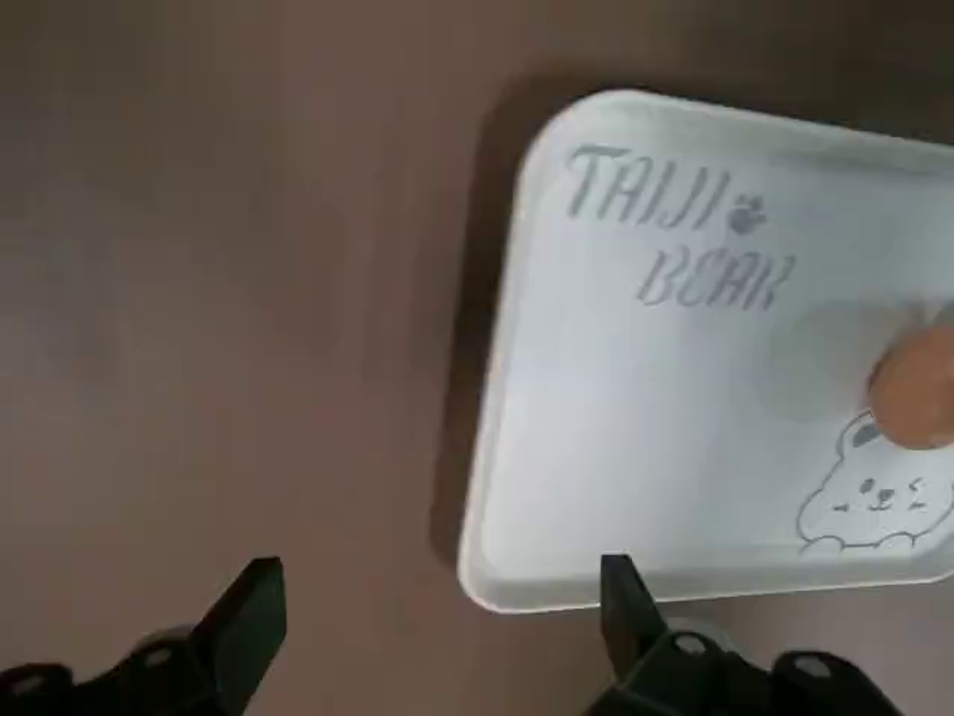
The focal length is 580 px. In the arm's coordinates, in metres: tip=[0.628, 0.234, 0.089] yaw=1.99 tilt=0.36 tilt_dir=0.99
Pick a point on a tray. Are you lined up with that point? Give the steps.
Tray: at (717, 269)
Spot straight below the gripper: (416, 416)
Error right in the image: about 0.122 m
Error up in the image: about 0.053 m
Image right, in the arm's axes = (cos(yaw), sin(yaw)) = (cos(1.99), sin(1.99)) = (-0.407, 0.913)
Image up, in the arm's axes = (-sin(yaw), cos(yaw)) = (-0.913, -0.407)
Move = error right * image right + error up * image up = 0.122 * (-0.407, 0.913) + 0.053 * (-0.913, -0.407) = (-0.098, 0.090) m
New position = tip + move = (0.628, 0.234) + (-0.098, 0.090) = (0.530, 0.324) m
Length of the move = sqrt((-0.098)^2 + 0.090^2) = 0.133 m
Lined up (within 0.02 m)? 0.133 >= 0.02, so no
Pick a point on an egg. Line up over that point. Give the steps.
Egg: at (913, 384)
Spot straight below the gripper: (416, 416)
Error right in the image: about 0.223 m
Error up in the image: about -0.004 m
Image right, in the arm's axes = (cos(yaw), sin(yaw)) = (cos(1.99), sin(1.99)) = (-0.407, 0.913)
Image up, in the arm's axes = (-sin(yaw), cos(yaw)) = (-0.913, -0.407)
Move = error right * image right + error up * image up = 0.223 * (-0.407, 0.913) + (-0.004) * (-0.913, -0.407) = (-0.087, 0.205) m
New position = tip + move = (0.628, 0.234) + (-0.087, 0.205) = (0.541, 0.439) m
Length of the move = sqrt((-0.087)^2 + 0.205^2) = 0.223 m
Lined up before the move (within 0.02 m)? 0.223 >= 0.02, so no
